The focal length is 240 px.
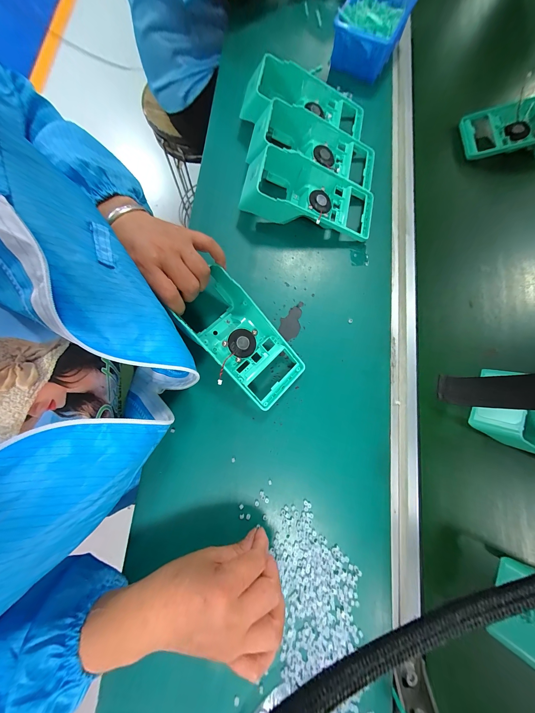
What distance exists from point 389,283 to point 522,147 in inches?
11.95

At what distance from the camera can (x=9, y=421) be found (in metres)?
0.170

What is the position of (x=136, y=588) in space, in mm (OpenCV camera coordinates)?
(-117, 207, 214)

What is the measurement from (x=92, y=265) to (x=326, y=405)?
281 millimetres

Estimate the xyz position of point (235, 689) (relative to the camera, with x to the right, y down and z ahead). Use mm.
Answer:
(-33, 350, 252)

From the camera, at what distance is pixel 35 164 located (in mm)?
185

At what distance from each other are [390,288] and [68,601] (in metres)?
0.499

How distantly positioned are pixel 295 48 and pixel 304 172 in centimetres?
40.4

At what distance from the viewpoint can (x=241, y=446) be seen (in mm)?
297

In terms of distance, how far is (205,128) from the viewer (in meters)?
0.658

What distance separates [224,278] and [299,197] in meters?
0.186

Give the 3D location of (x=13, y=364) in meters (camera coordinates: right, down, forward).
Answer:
(-0.186, 0.006, 0.176)

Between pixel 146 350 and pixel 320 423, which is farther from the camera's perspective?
pixel 320 423

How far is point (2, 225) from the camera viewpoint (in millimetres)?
154

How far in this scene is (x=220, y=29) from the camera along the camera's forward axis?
47.1cm

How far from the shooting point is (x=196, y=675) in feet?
0.860

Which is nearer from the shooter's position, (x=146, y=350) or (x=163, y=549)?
(x=146, y=350)

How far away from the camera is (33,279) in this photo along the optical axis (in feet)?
0.543

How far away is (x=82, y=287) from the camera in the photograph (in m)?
0.192

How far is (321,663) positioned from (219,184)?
71.8 centimetres

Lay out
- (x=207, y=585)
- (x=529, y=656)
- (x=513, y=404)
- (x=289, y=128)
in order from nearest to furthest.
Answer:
(x=513, y=404) < (x=207, y=585) < (x=529, y=656) < (x=289, y=128)

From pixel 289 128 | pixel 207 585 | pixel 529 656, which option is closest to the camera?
pixel 207 585

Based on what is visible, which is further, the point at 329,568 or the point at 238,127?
the point at 238,127
